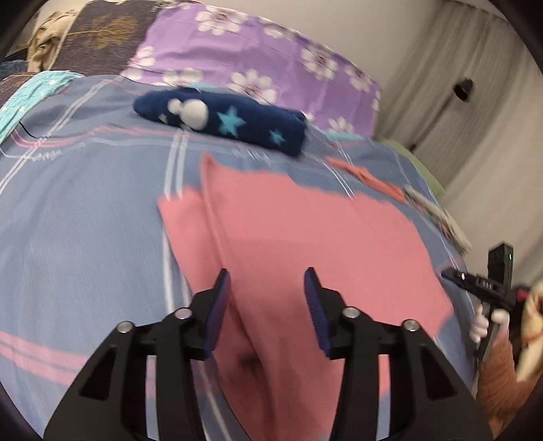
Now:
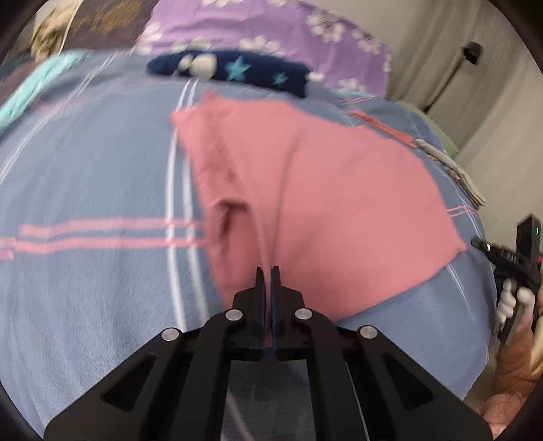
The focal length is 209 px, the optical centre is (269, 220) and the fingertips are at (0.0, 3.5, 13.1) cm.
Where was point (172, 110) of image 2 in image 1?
[161, 183]
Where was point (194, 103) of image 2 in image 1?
[186, 178]
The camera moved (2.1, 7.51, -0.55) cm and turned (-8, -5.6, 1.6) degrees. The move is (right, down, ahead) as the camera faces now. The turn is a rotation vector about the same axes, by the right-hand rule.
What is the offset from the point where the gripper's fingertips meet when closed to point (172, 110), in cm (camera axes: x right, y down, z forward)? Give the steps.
Same point in image 1: (161, 183)
Lens distortion: too large to triangulate
Depth by eye ≈ 20.8 cm
Right of the camera ≈ -11.7 cm
Down from the camera ≈ -13.5 cm
From the fingertips = (right, down, depth) - fingertips = (-11.7, -13.5, 20.8) - (0.0, 3.5, 13.1) = (-11.7, -17.0, 7.7) cm
If I closed now, would that point be between the fingertips? no
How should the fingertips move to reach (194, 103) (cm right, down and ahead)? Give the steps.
Same point in image 1: (186, 178)
Lens distortion: too large to triangulate
Depth by eye ≈ 23.0 cm
Right of the camera ≈ -9.8 cm
Down from the camera ≈ -15.3 cm
From the fingertips = (right, down, depth) - fingertips = (-9.8, -15.3, 23.0) - (0.0, 3.5, 13.1) = (-9.8, -18.8, 9.9) cm
If I closed now, would that point be between the fingertips? no
